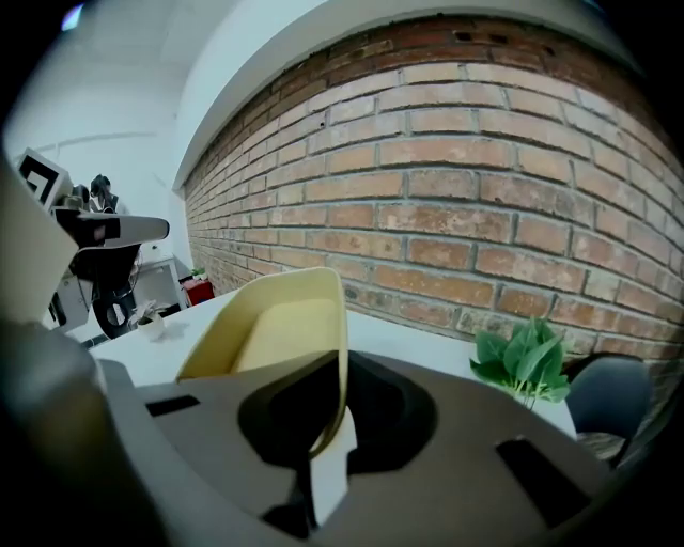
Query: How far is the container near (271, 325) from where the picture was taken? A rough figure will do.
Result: Approx. 17 cm
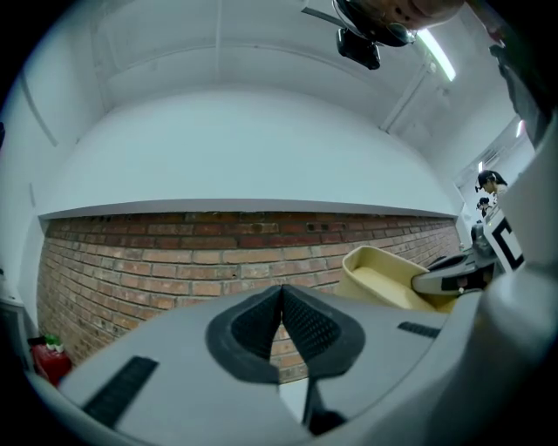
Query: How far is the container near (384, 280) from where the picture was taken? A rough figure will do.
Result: Approx. 17 cm
